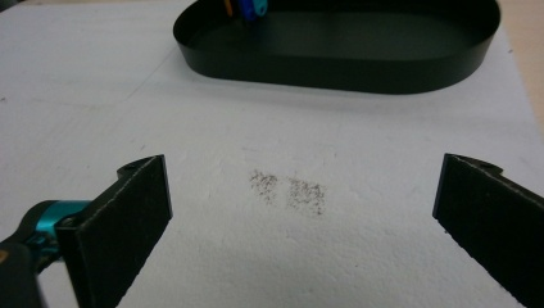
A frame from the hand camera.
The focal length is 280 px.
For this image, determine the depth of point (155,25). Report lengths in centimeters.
37.2

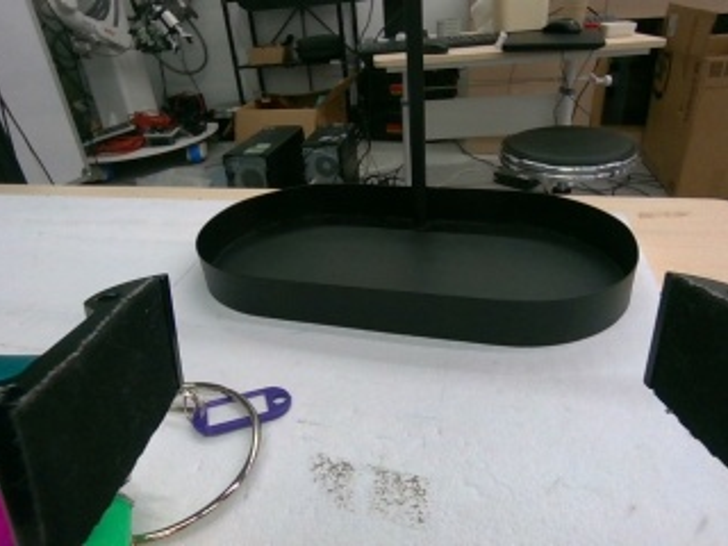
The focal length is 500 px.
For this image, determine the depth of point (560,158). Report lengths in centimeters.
107.2

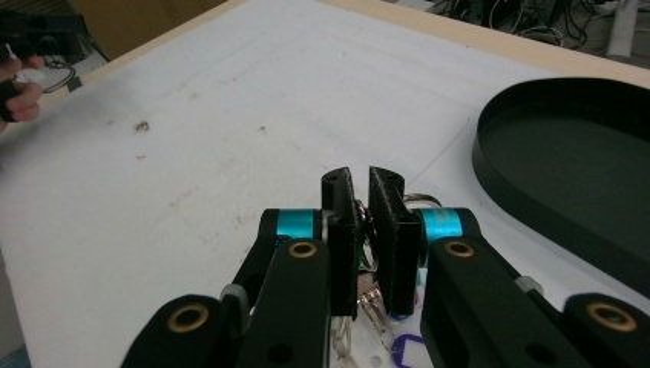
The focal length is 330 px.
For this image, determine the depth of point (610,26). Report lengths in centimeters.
141.4

